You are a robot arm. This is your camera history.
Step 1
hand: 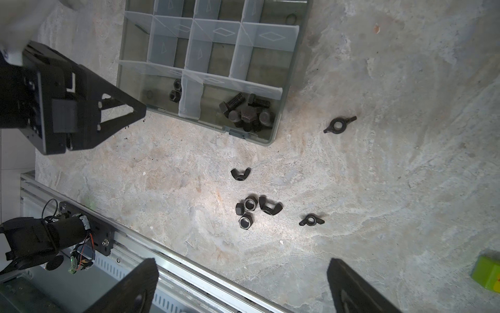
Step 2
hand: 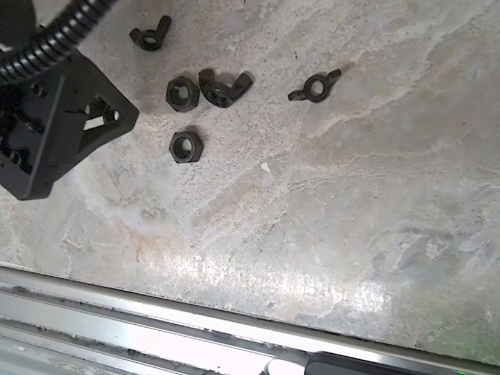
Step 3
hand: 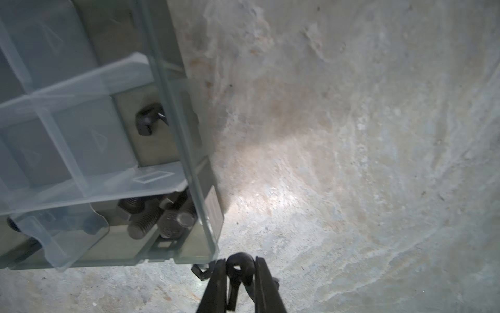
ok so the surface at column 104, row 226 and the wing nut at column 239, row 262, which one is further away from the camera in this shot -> the surface at column 104, row 226
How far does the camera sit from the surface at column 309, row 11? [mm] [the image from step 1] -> 256 millimeters
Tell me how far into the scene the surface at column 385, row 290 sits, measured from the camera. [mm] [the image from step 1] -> 246 millimeters
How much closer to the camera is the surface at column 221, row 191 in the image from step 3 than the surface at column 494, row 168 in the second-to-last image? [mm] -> 59 millimeters
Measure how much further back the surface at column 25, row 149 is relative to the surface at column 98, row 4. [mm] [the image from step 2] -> 60 millimeters
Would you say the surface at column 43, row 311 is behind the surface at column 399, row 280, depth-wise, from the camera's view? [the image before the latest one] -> yep
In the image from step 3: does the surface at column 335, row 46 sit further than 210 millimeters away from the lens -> nope
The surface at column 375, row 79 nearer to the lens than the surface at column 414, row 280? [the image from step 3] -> yep
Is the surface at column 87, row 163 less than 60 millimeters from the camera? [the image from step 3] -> nope
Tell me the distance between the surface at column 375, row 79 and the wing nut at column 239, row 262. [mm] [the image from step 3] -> 144 millimeters
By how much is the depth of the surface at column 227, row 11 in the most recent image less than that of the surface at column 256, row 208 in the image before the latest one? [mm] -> 165 millimeters
